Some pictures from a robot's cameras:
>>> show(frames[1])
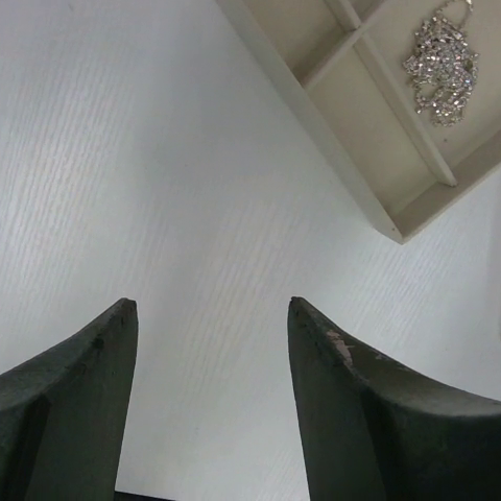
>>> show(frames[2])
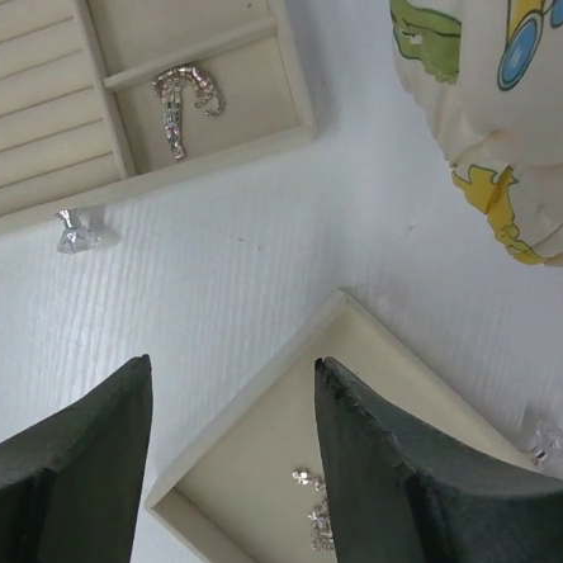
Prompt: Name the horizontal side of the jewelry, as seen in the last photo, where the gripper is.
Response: right

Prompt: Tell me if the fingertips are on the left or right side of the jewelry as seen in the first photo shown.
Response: left

